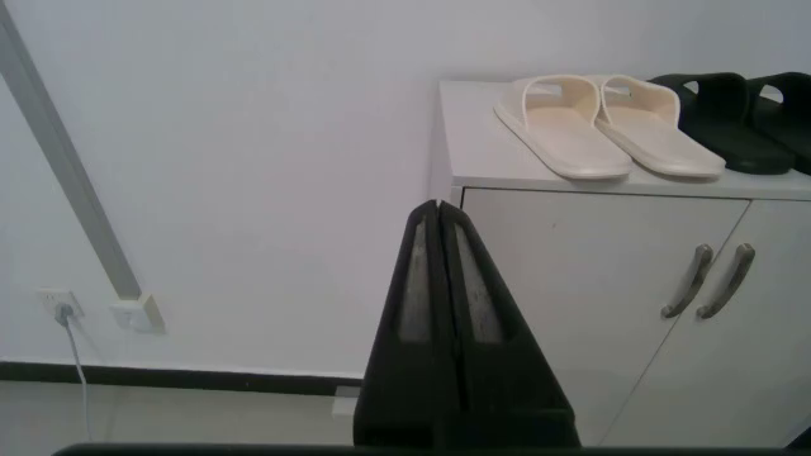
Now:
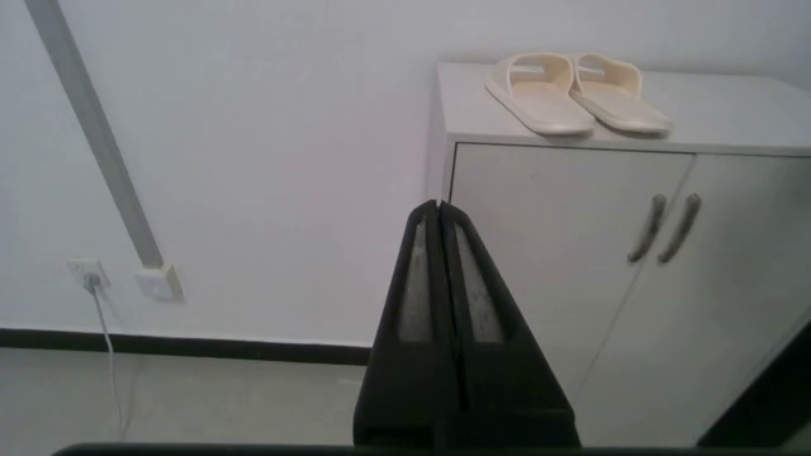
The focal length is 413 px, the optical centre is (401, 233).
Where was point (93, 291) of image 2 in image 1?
[65, 323]
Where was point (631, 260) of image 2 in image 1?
[667, 315]
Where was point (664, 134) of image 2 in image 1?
[713, 179]
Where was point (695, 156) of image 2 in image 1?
[749, 202]
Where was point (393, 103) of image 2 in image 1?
[390, 124]
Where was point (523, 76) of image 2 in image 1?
[538, 100]
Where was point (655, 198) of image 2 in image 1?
[699, 248]
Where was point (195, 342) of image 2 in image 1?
[178, 374]
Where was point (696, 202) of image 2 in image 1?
[748, 252]
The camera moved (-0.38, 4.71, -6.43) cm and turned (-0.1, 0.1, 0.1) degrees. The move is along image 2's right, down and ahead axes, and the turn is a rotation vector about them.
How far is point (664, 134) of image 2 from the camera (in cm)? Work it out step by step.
In image 1: (713, 179)
Lens distortion: small
Without the rotation = (713, 179) rotated by (0.1, -0.1, -0.1) degrees = (712, 178)
Shift in x = 712 - 664 = 48 px
Pixels from centre = 712 - 401 = 311 px
Depth = (focal length · move right - pixels from centre · move ahead) / shift = (413 · (-0.38) - 311 · (-6.43)) / 48 = (-156.94 - (-1999.73)) / 48 = 1842.79 / 48 = 38.4 cm
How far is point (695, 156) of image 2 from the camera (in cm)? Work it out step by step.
In image 1: (749, 202)
Lens distortion: too large to triangulate
Depth by eye ≈ 38.0 cm
